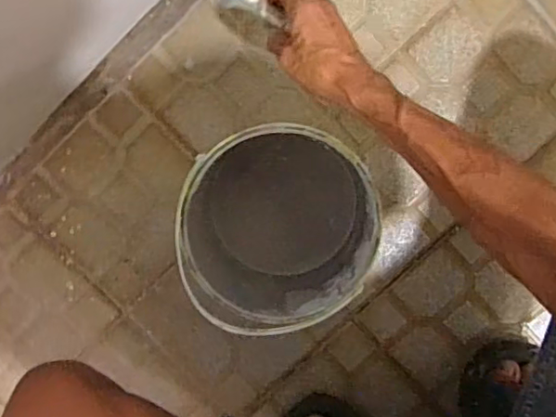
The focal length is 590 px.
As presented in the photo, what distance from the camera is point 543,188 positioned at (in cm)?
40.5

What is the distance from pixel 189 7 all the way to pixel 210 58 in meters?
0.059

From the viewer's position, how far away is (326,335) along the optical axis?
2.386ft

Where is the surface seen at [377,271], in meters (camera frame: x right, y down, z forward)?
(0.121, 0.079, 0.721)

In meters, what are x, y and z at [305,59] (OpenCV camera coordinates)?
(0.023, -0.126, 0.512)

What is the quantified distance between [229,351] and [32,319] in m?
0.252

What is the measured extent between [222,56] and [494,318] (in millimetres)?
453

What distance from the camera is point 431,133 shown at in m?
0.457

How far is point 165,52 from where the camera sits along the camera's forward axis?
69.2 cm

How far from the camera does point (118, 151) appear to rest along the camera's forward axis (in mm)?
709

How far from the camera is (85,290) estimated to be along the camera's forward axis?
2.395 feet

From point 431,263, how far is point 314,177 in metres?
0.191

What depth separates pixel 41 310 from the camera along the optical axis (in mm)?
735

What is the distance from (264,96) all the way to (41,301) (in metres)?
0.377

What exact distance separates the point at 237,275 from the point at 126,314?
0.532 feet

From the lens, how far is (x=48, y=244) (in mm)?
725

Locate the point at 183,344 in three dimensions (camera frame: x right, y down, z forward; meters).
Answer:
(-0.121, 0.174, 0.743)

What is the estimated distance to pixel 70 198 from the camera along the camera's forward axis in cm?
71.8
